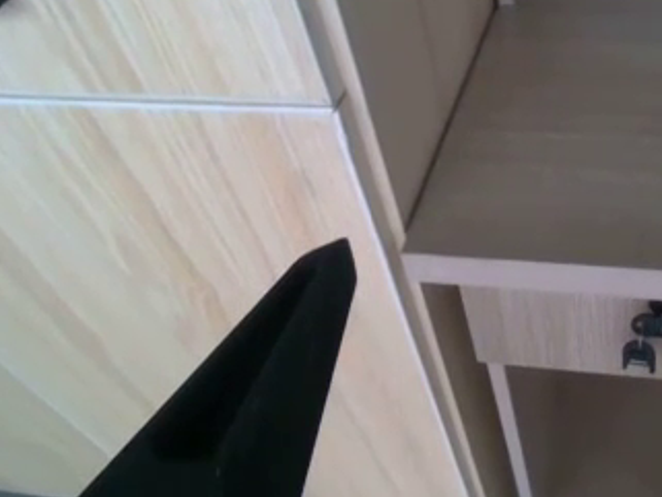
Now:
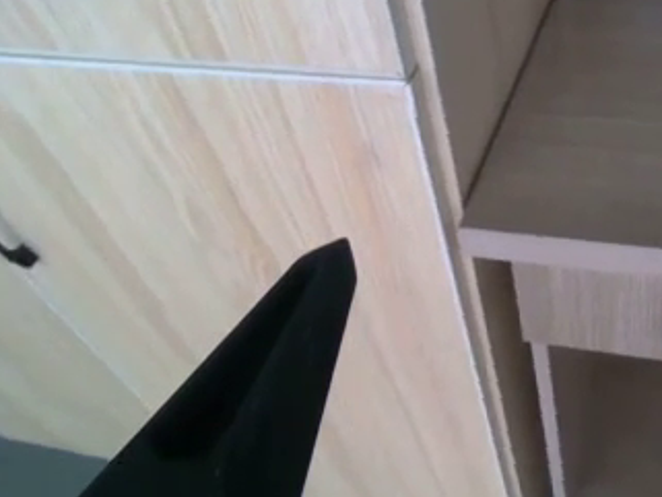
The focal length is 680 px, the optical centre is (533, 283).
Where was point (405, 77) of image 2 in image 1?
[331, 104]
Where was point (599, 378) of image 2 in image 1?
[559, 395]
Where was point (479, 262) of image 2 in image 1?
[426, 287]
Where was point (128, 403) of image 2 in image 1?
[76, 441]
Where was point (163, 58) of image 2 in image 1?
[77, 92]
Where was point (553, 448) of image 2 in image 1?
[518, 465]
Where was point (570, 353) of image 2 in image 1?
[526, 372]
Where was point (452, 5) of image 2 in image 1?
[380, 26]
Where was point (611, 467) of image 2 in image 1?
[581, 477]
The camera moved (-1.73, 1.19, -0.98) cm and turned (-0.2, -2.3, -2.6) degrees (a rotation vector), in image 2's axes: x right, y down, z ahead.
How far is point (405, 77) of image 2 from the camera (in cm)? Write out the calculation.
Same point in image 1: (331, 104)
Lens distortion: small
With the camera's turn undone = (331, 104) rotated by (0.2, 2.3, 2.6) degrees = (368, 95)
Shift in x = 368 − 405 = -37 px
Pixels from centre = 368 − 533 = -165 px
Depth = (focal length × move right − pixels from centre × move ahead) ÷ shift = (680 × (-1.73) − (-165) × (-0.98)) ÷ (-37) = (-1176.4 − 161.7) ÷ (-37) = -1338.1 ÷ (-37) = 36.2 cm
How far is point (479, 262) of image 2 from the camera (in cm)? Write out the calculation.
Same point in image 1: (426, 287)
Lens distortion: small
With the camera's turn undone = (426, 287) rotated by (0.2, 2.3, 2.6) degrees = (454, 280)
Shift in x = 454 − 479 = -25 px
Pixels from centre = 454 − 533 = -79 px
Depth = (focal length × move right − pixels from centre × move ahead) ÷ shift = (680 × (-1.73) − (-79) × (-0.98)) ÷ (-25) = (-1176.4 − 77.42) ÷ (-25) = -1253.82 ÷ (-25) = 50.2 cm
